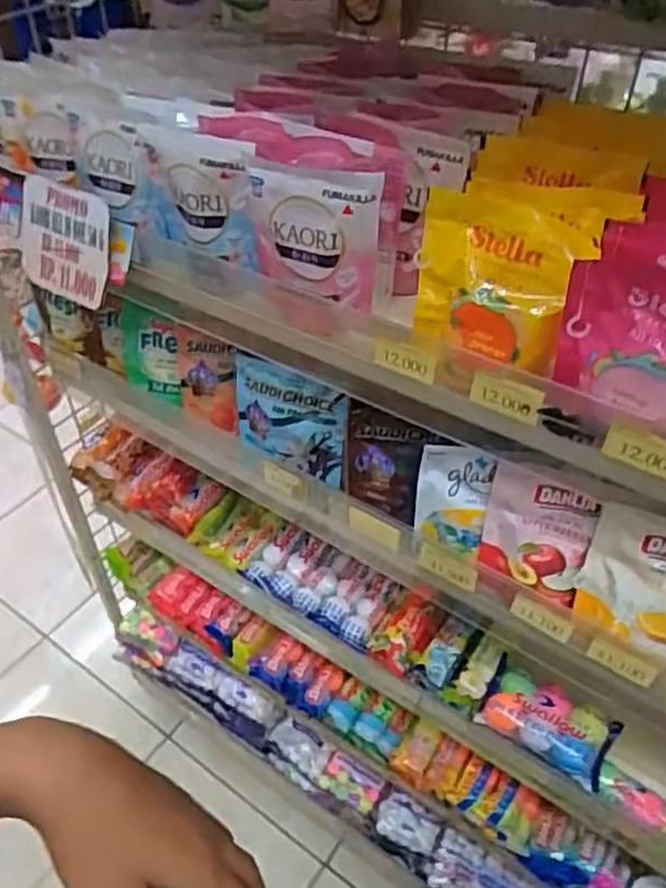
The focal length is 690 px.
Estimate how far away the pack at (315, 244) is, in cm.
54.9
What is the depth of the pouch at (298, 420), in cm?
70.1
